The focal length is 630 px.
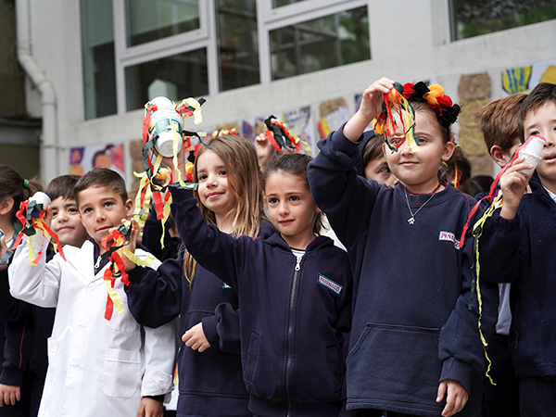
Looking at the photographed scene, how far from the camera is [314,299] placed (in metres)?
2.33

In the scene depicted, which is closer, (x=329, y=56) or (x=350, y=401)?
(x=350, y=401)

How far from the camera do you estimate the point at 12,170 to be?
345 centimetres

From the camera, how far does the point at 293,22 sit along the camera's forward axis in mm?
6289

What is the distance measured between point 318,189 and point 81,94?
6.47 m

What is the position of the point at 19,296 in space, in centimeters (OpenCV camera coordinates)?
(-115, 39, 283)

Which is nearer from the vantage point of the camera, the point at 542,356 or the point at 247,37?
the point at 542,356

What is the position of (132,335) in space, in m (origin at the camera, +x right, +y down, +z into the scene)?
(-0.64, 0.57, 2.81)

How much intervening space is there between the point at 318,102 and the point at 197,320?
3.58m

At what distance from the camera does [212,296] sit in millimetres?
2639

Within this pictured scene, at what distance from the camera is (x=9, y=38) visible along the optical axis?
309 inches

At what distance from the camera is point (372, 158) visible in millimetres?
3010

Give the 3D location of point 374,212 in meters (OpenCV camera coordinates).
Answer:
(0.34, 0.01, 2.22)

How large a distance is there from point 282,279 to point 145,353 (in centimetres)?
86

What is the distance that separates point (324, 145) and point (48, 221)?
1662mm

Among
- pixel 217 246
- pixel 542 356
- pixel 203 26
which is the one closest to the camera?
pixel 542 356

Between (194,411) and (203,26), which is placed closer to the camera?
(194,411)

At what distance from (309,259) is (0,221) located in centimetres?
185

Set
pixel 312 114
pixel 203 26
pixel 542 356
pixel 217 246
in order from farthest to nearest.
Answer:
pixel 203 26 → pixel 312 114 → pixel 217 246 → pixel 542 356

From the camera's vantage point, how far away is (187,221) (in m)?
2.26

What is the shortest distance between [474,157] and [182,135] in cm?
319

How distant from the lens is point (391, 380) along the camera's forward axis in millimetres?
1958

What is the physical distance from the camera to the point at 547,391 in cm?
200
